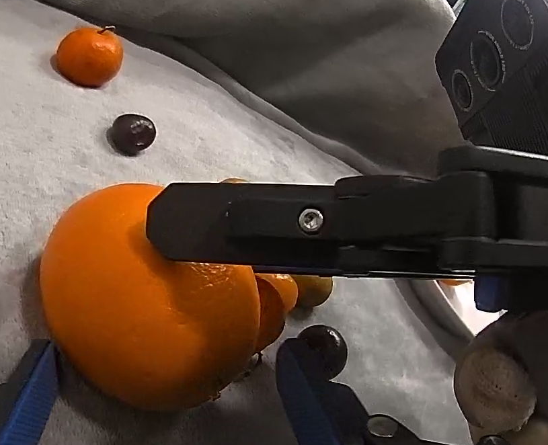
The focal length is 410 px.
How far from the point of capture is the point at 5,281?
0.376 feet

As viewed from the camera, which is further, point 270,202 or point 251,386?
point 251,386

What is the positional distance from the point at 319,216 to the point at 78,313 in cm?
6.5

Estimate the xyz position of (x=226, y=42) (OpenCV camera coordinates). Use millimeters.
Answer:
(-34, -154, 331)

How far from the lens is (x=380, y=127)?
416 millimetres

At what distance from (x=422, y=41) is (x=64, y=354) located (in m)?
0.389

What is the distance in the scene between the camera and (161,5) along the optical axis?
280 mm

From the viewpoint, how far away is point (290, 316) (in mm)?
209

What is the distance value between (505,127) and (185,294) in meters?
0.123

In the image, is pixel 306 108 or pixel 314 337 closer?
pixel 314 337

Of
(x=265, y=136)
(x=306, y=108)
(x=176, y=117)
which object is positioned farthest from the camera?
(x=306, y=108)

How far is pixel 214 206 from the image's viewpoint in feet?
0.303

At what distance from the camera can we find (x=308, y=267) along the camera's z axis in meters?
0.088

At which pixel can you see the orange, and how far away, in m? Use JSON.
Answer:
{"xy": [145, 303], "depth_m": 0.094}

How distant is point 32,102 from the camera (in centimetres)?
17.9

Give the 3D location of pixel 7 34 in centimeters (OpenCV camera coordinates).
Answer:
(-16.0, -12.3, 20.1)

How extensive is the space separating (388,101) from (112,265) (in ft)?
1.171

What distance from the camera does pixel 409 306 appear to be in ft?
1.038
